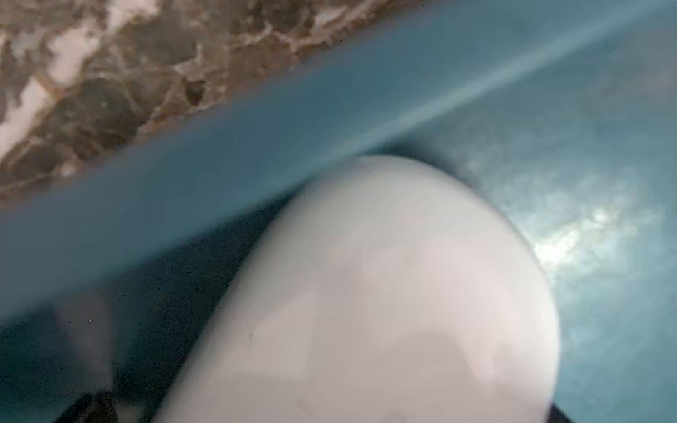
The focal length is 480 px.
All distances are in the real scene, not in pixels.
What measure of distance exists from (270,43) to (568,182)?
0.067 metres

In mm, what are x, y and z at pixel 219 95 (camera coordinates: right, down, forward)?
(-23, -21, 89)

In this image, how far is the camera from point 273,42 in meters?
0.087

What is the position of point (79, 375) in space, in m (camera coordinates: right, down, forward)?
(-0.056, 0.032, 0.105)

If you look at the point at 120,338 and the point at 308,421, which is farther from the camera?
the point at 120,338

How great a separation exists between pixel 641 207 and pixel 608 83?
2.7 cm

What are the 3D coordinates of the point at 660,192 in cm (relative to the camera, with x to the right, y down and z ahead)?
(6.8, -0.4, 10.5)

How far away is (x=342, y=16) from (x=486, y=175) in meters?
0.042

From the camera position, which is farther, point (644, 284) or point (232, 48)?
point (644, 284)

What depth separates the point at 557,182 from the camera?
101 mm

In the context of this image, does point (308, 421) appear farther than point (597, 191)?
No

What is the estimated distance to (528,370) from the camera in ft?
0.270

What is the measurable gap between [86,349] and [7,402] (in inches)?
0.81

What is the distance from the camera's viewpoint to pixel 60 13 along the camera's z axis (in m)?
0.081

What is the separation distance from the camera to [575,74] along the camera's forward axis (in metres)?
0.094

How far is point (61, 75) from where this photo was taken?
0.277 ft

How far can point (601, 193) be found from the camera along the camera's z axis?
0.104 metres

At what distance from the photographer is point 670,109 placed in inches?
3.90

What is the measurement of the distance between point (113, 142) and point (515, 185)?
0.264ft

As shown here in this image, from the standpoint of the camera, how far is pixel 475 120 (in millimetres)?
94
